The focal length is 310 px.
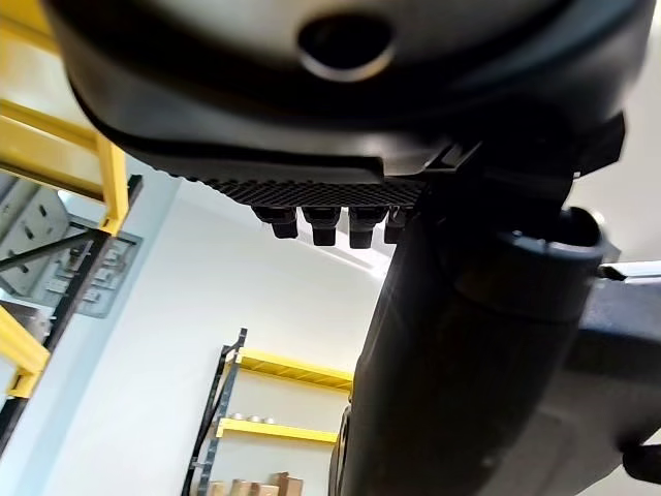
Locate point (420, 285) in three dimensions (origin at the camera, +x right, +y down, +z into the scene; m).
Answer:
(0.016, 0.005, 0.062)

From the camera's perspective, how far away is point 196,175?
68 mm

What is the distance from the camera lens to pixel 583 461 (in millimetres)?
83

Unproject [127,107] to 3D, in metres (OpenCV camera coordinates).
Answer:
(-0.036, -0.026, 0.053)

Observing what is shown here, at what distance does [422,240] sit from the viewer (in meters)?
0.06

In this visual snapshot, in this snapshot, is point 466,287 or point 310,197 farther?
point 310,197

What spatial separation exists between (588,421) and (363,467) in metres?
0.06

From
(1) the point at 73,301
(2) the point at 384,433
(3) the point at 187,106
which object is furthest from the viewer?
(1) the point at 73,301

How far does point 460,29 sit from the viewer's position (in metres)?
0.04

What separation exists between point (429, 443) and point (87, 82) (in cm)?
9.5

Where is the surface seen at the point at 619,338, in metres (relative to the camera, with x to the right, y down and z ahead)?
(0.058, 0.016, 0.065)

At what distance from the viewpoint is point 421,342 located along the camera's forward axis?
0.06 meters

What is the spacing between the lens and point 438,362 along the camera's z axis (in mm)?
63

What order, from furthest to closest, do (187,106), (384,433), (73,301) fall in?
1. (73,301)
2. (384,433)
3. (187,106)

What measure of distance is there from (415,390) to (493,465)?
0.03 metres

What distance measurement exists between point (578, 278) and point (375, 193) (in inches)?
1.76

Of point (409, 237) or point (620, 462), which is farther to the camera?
point (620, 462)

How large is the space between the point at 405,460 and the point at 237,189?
0.256 ft

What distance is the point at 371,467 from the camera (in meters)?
0.08

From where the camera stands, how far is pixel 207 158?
0.203 ft

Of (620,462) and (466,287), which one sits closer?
(466,287)

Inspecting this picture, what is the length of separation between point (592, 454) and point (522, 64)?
0.10 meters

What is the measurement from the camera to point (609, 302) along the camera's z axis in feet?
0.22
